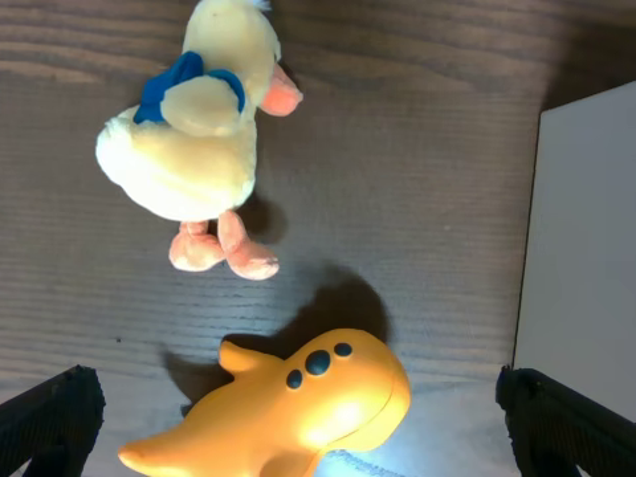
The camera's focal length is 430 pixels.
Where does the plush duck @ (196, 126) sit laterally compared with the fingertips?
4.2 cm to the left

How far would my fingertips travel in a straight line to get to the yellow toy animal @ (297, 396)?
About 12.7 cm

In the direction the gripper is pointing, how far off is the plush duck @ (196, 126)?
About 11.3 cm

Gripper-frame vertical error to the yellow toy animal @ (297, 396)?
9.3 cm down

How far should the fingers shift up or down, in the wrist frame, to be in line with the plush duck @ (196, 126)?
3.5 cm up

